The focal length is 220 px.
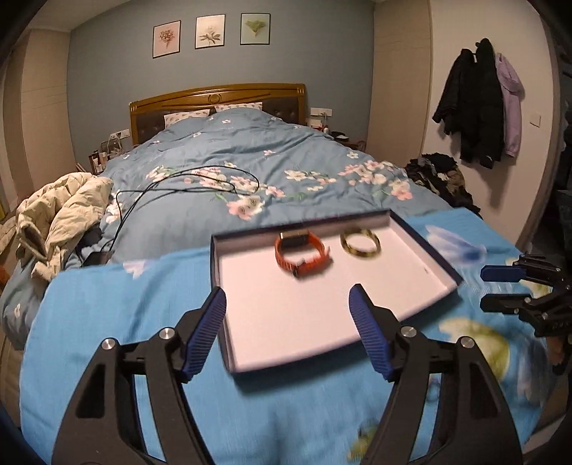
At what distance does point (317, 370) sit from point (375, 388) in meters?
0.059

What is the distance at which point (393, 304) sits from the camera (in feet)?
0.760

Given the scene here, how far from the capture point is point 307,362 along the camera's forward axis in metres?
0.178

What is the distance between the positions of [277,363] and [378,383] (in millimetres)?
100

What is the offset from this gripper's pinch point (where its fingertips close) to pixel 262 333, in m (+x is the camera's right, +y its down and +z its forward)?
(-0.025, 0.068, 0.073)

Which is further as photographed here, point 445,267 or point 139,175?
point 139,175

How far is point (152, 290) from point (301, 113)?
224.3cm

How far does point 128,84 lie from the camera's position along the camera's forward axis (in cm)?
141.7

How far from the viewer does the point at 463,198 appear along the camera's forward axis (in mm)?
1204

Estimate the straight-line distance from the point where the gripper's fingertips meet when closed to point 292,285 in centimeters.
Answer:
13.0

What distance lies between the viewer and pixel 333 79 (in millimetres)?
1958

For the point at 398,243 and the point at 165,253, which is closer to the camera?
the point at 398,243

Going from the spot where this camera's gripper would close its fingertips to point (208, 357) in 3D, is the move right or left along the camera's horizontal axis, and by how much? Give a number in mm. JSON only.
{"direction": "left", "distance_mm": 75}

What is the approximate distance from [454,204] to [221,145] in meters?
1.549

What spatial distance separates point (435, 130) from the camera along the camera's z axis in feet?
4.763

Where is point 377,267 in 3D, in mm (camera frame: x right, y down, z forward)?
(124, 50, 284)

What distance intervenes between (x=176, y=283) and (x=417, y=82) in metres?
2.322

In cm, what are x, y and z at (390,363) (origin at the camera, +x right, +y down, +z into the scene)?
(3.6, 4.6, 6.1)

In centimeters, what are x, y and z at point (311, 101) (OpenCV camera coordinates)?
(26.1, -140.6, 207.0)

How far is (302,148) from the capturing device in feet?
3.780

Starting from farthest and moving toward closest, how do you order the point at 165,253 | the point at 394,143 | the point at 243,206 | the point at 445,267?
the point at 394,143 → the point at 243,206 → the point at 165,253 → the point at 445,267

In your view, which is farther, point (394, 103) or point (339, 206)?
point (394, 103)

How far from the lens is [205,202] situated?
0.518 metres

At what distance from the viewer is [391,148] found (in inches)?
82.00

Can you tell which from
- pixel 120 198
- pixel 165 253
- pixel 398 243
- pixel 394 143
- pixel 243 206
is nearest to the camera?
pixel 398 243

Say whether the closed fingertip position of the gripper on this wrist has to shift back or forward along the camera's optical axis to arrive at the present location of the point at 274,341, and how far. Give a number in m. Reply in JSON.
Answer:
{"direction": "forward", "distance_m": 0.066}

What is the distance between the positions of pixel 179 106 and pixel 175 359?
2272mm
